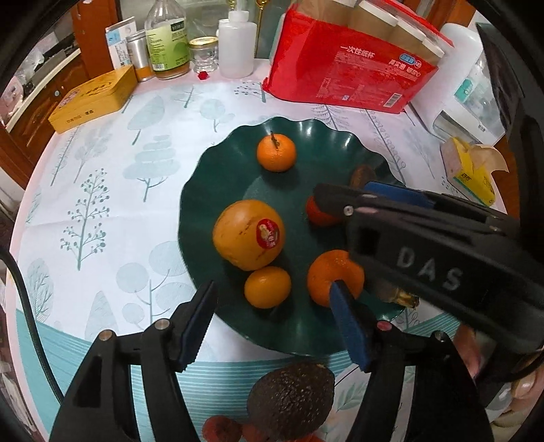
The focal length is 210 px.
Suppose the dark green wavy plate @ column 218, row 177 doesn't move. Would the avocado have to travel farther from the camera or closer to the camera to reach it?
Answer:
Farther
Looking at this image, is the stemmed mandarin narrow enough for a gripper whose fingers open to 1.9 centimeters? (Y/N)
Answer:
N
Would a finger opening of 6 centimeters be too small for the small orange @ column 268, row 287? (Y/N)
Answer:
N
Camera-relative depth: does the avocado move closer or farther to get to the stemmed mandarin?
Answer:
Farther
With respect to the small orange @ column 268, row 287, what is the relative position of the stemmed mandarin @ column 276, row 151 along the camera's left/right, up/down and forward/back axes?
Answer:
Right by 0.7 centimeters, up by 11.4 centimeters, forward by 4.5 centimeters
